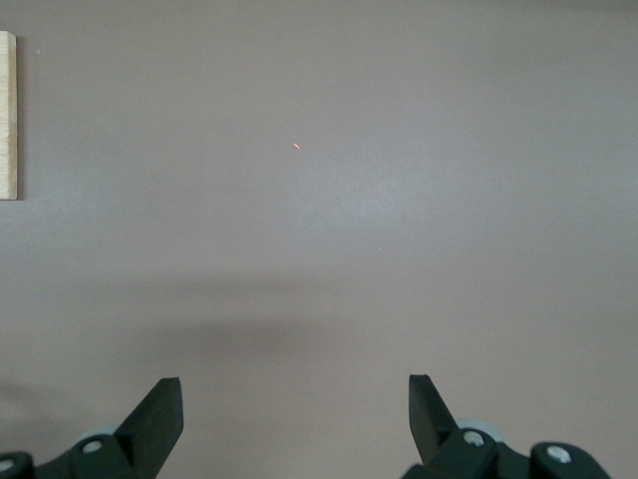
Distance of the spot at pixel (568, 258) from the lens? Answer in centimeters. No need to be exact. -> approximately 58 centimeters
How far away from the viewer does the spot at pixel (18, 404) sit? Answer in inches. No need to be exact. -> approximately 23 inches
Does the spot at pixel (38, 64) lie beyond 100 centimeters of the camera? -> nope
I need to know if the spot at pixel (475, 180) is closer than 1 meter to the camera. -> yep
